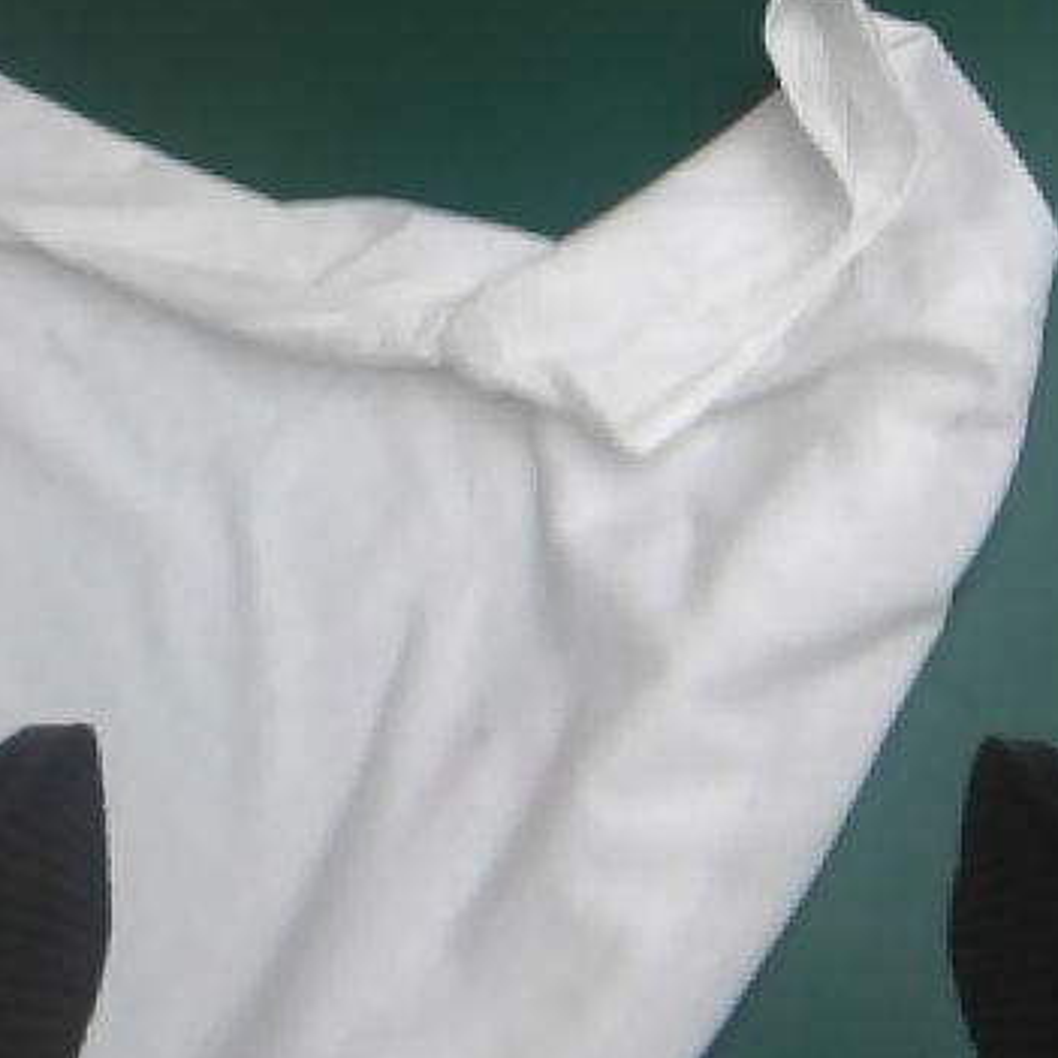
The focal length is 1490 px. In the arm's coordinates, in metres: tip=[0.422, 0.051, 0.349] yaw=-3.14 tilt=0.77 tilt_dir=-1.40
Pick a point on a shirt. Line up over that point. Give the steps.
Shirt: pixel (161, 544)
Where the gripper would land: (686, 992)
Offset right in the picture: about -0.149 m
Offset up in the picture: about 0.120 m
Picture right, in the arm's axes = (cos(yaw), sin(yaw)) = (cos(-3.14), sin(-3.14)) = (-1.000, -0.002)
Picture up, in the arm's axes = (-sin(yaw), cos(yaw)) = (0.002, -1.000)
Move = offset right * picture right + offset up * picture up = -0.149 * (-1.000, -0.002) + 0.120 * (0.002, -1.000) = (0.149, -0.120) m
Target = tip + move = (0.422, 0.051) + (0.149, -0.120) = (0.571, -0.069) m
Distance to move = sqrt(0.149^2 + (-0.120)^2) = 0.191 m
Lined up already (within 0.02 m)? 0.191 >= 0.02, so no
